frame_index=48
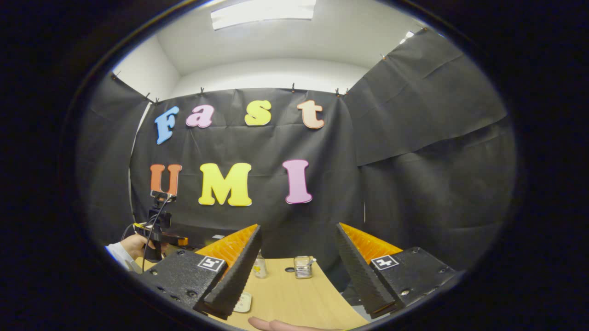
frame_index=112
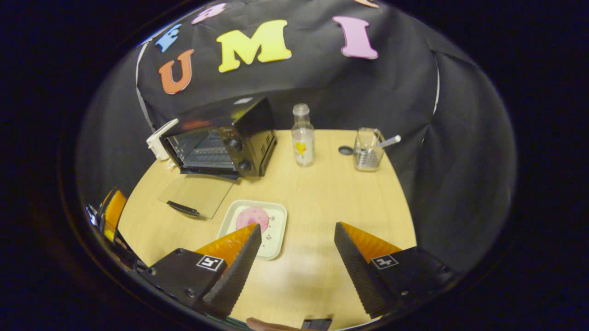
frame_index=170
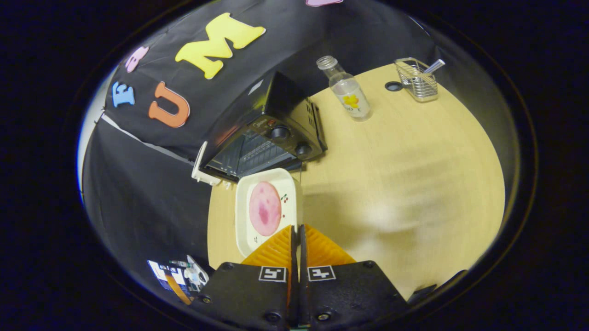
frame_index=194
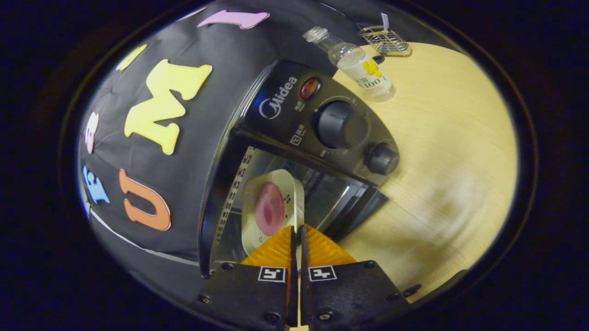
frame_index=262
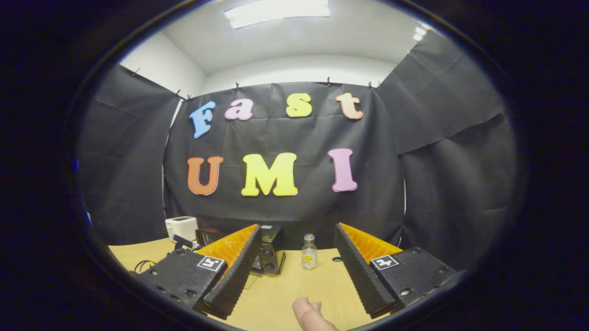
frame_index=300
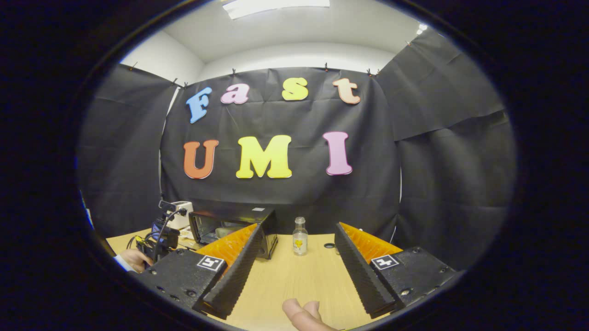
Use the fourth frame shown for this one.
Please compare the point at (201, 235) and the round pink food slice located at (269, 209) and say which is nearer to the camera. point at (201, 235)
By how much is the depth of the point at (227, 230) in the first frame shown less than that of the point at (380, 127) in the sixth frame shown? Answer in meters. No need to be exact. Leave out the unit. 0.12
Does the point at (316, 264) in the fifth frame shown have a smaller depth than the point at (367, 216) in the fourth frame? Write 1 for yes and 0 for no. 0
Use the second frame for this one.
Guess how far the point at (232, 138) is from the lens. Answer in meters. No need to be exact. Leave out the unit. 0.32
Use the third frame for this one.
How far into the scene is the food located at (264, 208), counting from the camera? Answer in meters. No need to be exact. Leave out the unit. 0.20
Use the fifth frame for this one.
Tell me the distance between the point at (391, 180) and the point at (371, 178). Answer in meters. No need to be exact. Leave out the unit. 0.16
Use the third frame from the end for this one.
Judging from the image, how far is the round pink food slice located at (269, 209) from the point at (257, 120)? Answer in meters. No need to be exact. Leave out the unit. 0.15
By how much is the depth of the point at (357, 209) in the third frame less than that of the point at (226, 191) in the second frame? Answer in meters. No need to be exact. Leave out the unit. 0.14
